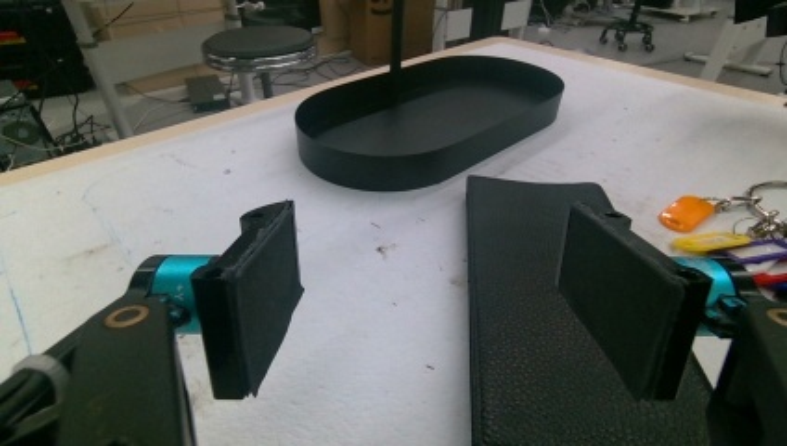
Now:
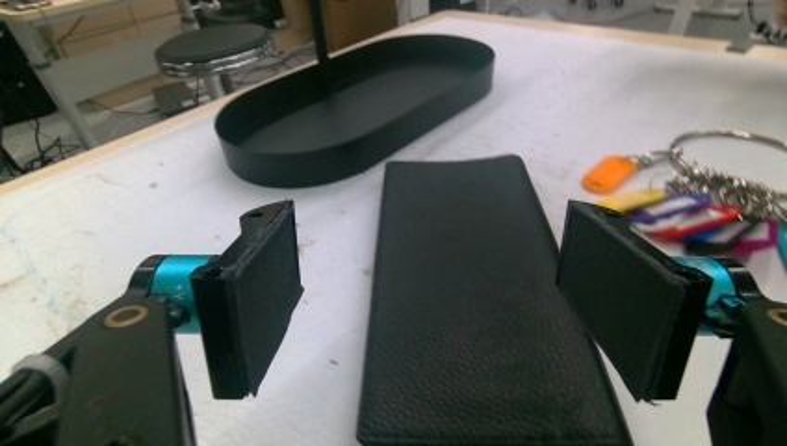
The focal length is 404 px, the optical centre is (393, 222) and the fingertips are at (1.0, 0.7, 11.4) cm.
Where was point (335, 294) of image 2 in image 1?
[423, 299]
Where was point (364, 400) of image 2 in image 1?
[477, 407]
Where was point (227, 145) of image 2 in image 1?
[304, 140]
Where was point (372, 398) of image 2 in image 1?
[486, 406]
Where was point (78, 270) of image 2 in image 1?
[161, 245]
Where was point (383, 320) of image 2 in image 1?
[485, 329]
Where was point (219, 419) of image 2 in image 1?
[318, 408]
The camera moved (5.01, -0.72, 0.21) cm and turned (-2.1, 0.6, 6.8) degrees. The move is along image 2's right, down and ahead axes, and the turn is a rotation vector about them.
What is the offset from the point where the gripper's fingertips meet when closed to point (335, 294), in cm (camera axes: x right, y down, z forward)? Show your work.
Same point in image 1: (423, 299)
Lens distortion: small
With the camera's turn undone = (423, 299) rotated by (2.1, -0.6, -6.8) degrees = (427, 280)
Disparity in x = 427 - 335 = 92 px
Pixels from centre = 427 - 393 = 34 px
Depth = (focal length × move right - pixels from centre × move ahead) / disparity = (404 × 5.01 - 34 × 0.21) / 92 = (2024.04 - 7.14) / 92 = 2016.9 / 92 = 21.9 cm
Right of the camera = (x - centre x) × depth / focal length = (335 - 393) × 21.9 / 404 = -3.1 cm
Down from the camera = (y - centre y) × depth / focal length = (294 - 222) × 21.9 / 404 = 3.9 cm
From the fingertips = (right, down, depth) - fingertips = (-3.1, 3.9, 21.9) - (1.0, 0.7, 11.4) = (-4.1, 3.2, 10.5) cm
Between the fingers? no
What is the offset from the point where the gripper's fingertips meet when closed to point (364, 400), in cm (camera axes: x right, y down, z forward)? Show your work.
Same point in image 1: (477, 407)
Lens distortion: small
With the camera's turn undone = (477, 407) rotated by (2.1, -0.6, -6.8) degrees = (491, 378)
Disparity in x = 491 - 364 = 127 px
Pixels from centre = 491 - 393 = 98 px
Depth = (focal length × move right - pixels from centre × move ahead) / disparity = (404 × 5.01 - 98 × 0.21) / 127 = (2024.04 - 20.58) / 127 = 2003.46 / 127 = 15.8 cm
Right of the camera = (x - centre x) × depth / focal length = (364 - 393) × 15.8 / 404 = -1.1 cm
Down from the camera = (y - centre y) × depth / focal length = (400 - 222) × 15.8 / 404 = 7.0 cm
From the fingertips = (right, down, depth) - fingertips = (-1.1, 7.0, 15.8) - (1.0, 0.7, 11.4) = (-2.1, 6.3, 4.4) cm
Between the fingers? no
